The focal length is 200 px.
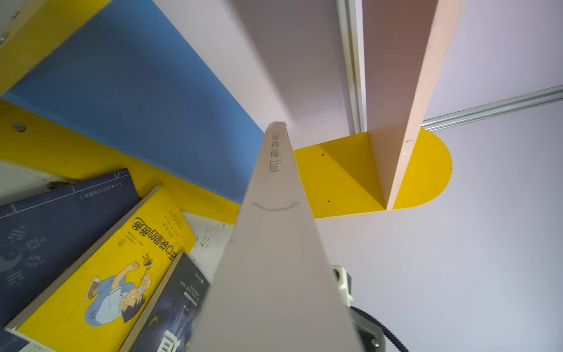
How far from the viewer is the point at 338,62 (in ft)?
1.51

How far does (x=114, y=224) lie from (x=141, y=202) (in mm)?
44

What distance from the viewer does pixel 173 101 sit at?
0.26 metres

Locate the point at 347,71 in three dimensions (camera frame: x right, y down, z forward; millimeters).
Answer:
(165, -221, 458)

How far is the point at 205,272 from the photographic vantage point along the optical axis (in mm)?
447

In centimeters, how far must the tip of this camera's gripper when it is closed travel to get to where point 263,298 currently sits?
4.8

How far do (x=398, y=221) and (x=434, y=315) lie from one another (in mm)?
240

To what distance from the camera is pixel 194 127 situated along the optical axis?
0.29 meters

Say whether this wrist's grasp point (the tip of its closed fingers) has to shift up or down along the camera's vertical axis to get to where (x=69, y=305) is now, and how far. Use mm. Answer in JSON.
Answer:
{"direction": "down", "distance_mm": 86}

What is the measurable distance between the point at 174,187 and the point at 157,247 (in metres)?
0.11

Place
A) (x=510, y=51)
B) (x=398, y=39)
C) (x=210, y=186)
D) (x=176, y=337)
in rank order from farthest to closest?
1. (x=510, y=51)
2. (x=176, y=337)
3. (x=210, y=186)
4. (x=398, y=39)

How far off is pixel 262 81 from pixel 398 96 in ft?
1.28

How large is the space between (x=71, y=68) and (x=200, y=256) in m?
0.38

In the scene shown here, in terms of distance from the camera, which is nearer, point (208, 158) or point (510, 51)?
point (208, 158)

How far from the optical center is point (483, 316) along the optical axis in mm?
502

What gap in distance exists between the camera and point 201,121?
0.31 metres

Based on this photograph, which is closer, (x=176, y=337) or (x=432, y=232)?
(x=176, y=337)

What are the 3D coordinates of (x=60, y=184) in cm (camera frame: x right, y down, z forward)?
(-27.6, 1.2, 25.2)

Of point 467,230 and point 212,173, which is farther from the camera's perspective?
point 467,230

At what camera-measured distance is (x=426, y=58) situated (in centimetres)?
11.9

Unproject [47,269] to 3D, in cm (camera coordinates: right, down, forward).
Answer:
(-26.0, 10.2, 22.4)

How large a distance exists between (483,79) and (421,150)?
29.2 cm

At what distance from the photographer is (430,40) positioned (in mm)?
109

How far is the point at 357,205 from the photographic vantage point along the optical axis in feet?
1.57

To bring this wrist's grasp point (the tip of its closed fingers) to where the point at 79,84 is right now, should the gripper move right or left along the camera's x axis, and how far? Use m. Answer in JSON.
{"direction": "left", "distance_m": 0.170}

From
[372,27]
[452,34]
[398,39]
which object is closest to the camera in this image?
[452,34]

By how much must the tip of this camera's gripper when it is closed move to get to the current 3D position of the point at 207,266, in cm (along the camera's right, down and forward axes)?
(-15.8, 14.9, 36.2)
